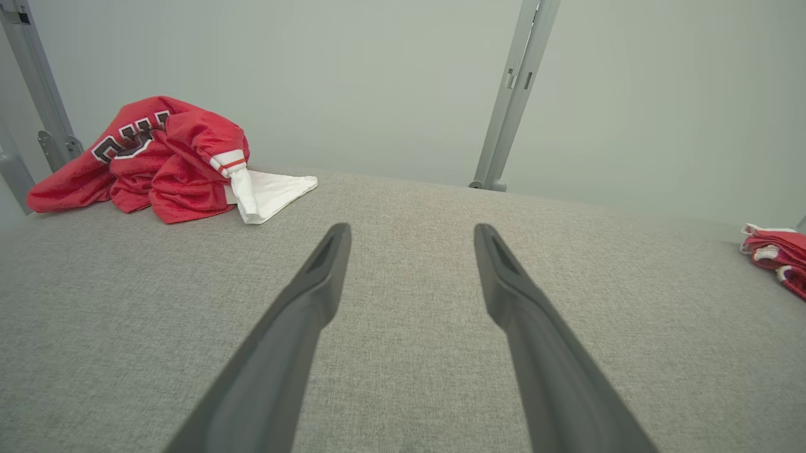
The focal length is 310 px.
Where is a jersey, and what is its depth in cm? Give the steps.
Location: (144, 164)
Endpoints: (169, 224), (180, 100)
Size in the image = √((180 - 169)² + (224 - 100)²) = 124 px
Actual size ≈ 12.2 cm
Distance from the camera = focal length × actual size / size in the image = 310 × 12.2 / 124 = 30.5 cm
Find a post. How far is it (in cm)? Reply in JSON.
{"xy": [518, 95], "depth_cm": 67.7}
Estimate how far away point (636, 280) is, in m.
0.296
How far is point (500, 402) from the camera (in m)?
0.184
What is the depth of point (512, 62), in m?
0.637
